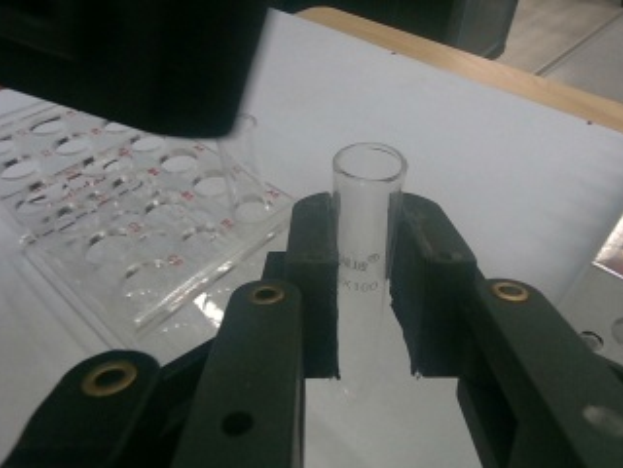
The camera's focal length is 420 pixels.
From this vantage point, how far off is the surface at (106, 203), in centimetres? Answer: 17.5 centimetres
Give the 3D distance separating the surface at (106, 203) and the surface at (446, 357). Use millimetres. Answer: 149 millimetres
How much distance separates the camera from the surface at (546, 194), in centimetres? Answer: 28.0 centimetres
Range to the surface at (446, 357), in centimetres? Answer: 8.0 centimetres
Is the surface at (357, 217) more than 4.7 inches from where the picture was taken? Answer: no
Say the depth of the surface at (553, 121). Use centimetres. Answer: 34.3 centimetres
